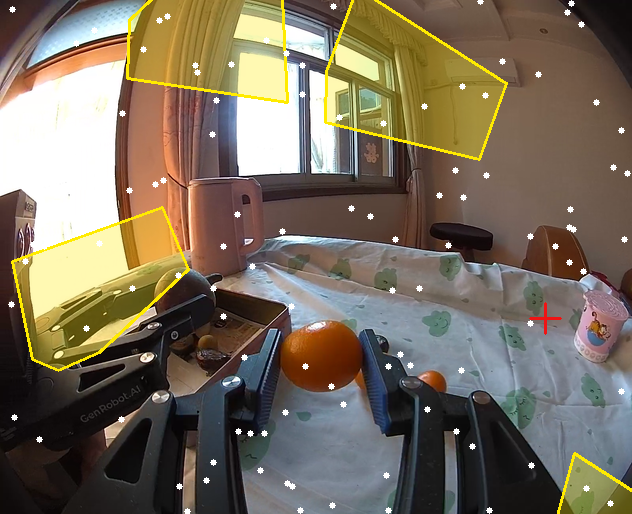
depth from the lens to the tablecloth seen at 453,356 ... 10.0 inches
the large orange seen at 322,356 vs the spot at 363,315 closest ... the large orange seen at 322,356
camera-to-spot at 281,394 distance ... 8.6 inches
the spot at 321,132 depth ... 62.3 inches
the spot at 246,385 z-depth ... 2.9 inches
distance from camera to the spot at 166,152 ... 33.1 inches
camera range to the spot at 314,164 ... 63.5 inches
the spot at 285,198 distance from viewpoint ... 55.8 inches
